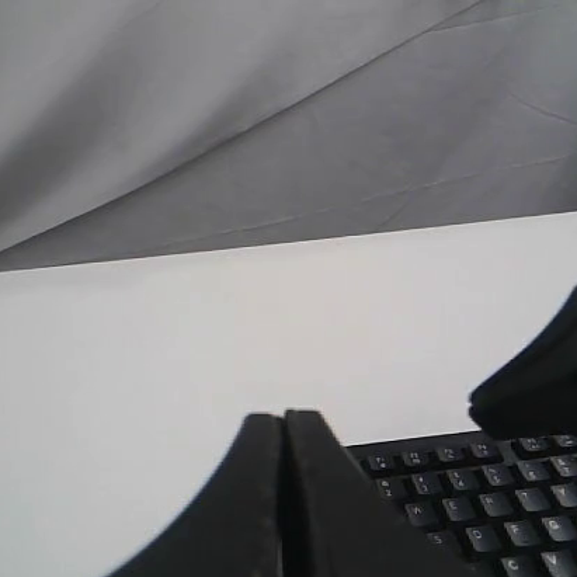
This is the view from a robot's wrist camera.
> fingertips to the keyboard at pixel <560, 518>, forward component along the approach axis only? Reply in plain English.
18.0 centimeters.
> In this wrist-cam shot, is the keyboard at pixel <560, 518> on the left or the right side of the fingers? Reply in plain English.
Going by the photo, right.
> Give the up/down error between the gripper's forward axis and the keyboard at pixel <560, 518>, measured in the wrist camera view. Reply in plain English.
About 14.4 centimeters down.
